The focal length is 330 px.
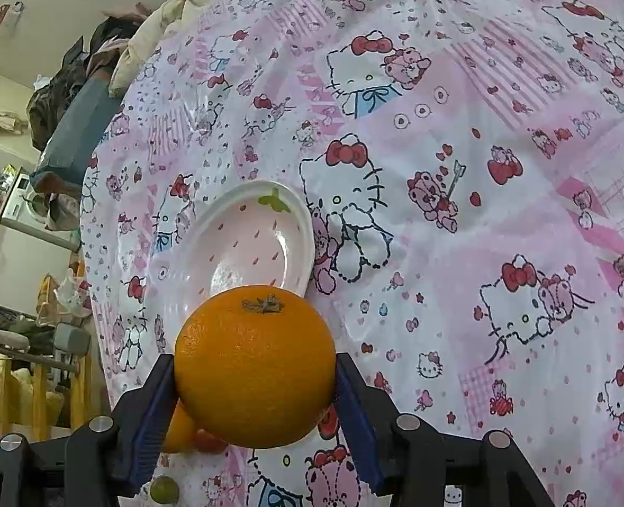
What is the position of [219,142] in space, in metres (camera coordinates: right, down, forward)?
(-0.119, -0.151, 0.407)

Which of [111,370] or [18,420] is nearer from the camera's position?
[111,370]

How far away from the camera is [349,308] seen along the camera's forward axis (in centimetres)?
23.8

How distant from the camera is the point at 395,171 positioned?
0.828 feet

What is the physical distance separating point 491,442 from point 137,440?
93mm

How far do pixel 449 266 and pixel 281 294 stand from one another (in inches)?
5.64

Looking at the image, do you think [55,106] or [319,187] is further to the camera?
[55,106]

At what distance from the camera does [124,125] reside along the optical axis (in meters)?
0.548

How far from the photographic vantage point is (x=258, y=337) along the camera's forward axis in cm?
9.7

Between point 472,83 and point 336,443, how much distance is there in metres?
0.297

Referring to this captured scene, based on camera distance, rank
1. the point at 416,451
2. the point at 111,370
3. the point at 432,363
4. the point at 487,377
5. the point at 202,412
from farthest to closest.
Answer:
the point at 111,370 > the point at 432,363 > the point at 487,377 > the point at 202,412 > the point at 416,451

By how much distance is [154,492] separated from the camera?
0.236m

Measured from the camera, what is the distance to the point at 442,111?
0.782 feet

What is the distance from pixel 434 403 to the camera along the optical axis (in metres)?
0.174

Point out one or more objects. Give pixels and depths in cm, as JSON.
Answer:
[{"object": "plate", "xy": [251, 248], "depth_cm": 33.5}]

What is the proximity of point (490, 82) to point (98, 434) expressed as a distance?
0.319 m

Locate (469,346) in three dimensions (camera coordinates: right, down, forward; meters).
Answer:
(0.099, 0.054, 0.178)

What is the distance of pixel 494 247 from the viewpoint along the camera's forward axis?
0.638ft
